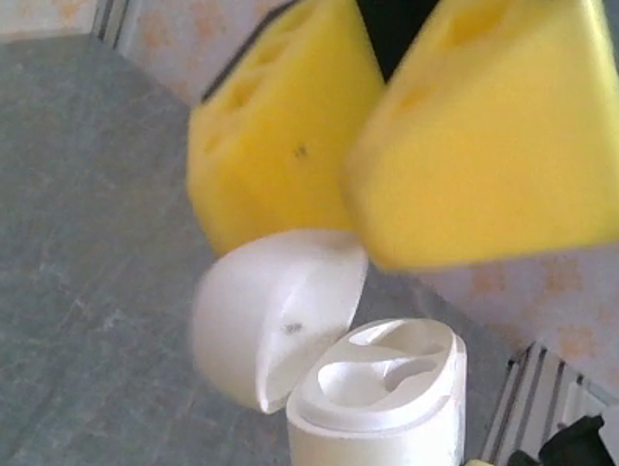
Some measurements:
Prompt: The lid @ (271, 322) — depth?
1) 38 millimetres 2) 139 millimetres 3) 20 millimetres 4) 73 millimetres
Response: 4

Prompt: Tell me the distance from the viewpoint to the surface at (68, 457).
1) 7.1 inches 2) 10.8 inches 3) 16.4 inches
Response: 3

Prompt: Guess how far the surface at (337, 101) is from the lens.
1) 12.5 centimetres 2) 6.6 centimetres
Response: 1

